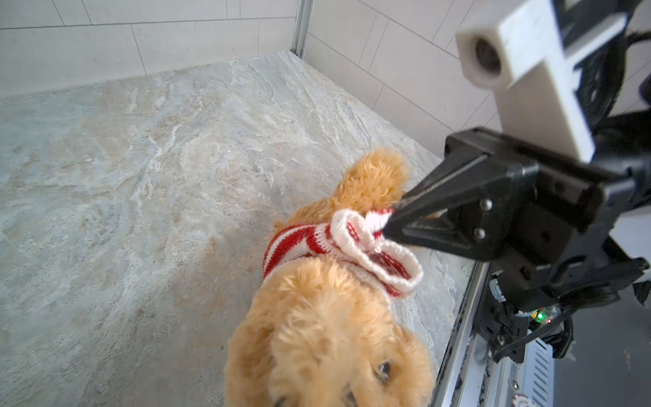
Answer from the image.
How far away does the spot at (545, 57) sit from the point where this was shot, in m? 0.101 m
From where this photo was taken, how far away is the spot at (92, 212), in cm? 28.9 cm
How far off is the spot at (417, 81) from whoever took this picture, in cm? 59.6 cm
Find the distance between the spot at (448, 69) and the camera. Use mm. 545 mm
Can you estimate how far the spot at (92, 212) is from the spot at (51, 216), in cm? 3.8 cm
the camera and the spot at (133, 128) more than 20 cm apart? Yep
